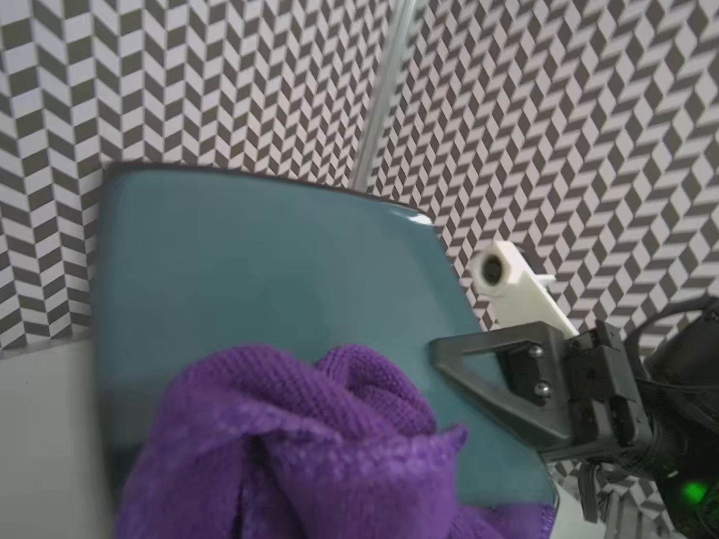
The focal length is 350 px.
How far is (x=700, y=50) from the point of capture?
46.6 cm

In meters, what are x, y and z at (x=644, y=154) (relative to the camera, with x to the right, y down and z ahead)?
(0.400, -0.151, 0.513)

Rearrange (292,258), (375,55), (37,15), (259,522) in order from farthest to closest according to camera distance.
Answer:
1. (375,55)
2. (37,15)
3. (292,258)
4. (259,522)

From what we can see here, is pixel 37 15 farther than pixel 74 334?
No

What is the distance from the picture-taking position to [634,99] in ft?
1.673

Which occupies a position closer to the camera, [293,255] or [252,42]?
[293,255]

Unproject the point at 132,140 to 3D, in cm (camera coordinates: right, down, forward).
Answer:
(-30.4, -16.1, 45.2)

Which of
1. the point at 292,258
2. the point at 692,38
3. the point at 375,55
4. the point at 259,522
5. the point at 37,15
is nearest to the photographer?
the point at 259,522

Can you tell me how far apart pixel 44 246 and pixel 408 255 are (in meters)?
0.494

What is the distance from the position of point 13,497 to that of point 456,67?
0.831 metres

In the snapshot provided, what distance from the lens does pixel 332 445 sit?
61mm

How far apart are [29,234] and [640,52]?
83.3 centimetres

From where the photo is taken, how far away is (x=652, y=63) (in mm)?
493

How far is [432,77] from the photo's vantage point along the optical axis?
2.234 ft

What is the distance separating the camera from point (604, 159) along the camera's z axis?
1.777 ft

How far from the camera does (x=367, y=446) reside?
62 millimetres

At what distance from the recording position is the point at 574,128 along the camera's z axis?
55.8 centimetres

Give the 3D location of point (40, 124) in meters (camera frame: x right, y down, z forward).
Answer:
(-0.360, -0.152, 0.375)

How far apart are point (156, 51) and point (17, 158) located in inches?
7.74

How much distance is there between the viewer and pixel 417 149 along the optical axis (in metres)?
0.728

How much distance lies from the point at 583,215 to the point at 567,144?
108 mm

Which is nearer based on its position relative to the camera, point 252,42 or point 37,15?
point 37,15

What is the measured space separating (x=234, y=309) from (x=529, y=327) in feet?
0.516
